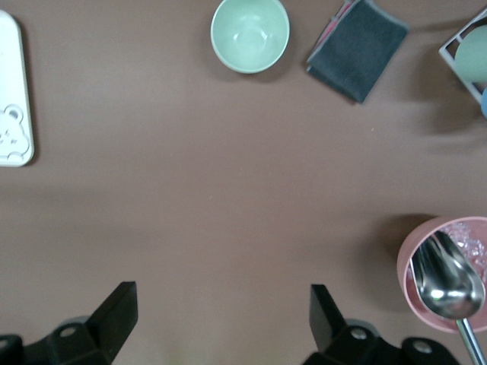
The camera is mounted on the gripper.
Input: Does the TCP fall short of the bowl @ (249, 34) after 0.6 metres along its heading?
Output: no
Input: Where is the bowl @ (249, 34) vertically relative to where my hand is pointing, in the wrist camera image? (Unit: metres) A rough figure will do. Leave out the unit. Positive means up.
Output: 0.27
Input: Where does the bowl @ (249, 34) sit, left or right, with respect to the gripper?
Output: right
